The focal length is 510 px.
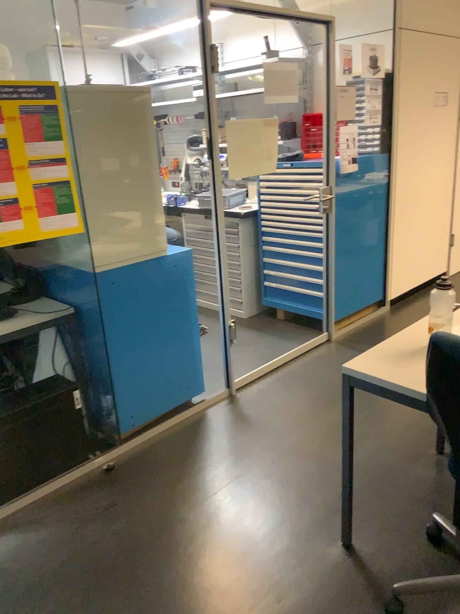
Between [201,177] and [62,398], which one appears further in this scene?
[201,177]

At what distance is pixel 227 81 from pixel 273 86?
58.6 inches

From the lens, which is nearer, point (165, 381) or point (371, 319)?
point (165, 381)

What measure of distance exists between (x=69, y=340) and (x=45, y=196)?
0.81 meters

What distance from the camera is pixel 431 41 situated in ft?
13.2

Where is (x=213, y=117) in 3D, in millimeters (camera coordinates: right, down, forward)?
(-81, -935, 2604)

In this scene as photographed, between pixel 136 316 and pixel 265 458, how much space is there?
931 mm

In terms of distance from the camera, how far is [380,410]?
2754 millimetres

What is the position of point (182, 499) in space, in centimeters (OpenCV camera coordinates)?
(-20, 85, 218)

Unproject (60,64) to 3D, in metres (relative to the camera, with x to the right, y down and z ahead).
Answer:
(-0.67, -0.93, 2.00)

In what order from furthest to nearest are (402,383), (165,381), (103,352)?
(165,381) > (103,352) > (402,383)

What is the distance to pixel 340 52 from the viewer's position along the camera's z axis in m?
3.26

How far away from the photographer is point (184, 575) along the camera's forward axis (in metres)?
1.80

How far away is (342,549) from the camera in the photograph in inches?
72.9

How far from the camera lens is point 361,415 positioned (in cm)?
274

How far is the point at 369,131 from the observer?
3633 mm

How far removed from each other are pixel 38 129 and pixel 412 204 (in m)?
3.24

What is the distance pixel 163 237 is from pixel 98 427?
104 centimetres

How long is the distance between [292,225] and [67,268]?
6.67 ft

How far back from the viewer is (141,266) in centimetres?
249

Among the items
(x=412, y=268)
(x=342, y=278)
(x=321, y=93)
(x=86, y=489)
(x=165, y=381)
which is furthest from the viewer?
(x=412, y=268)

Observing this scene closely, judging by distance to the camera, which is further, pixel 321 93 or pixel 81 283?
pixel 321 93

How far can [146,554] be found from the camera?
1.90 m
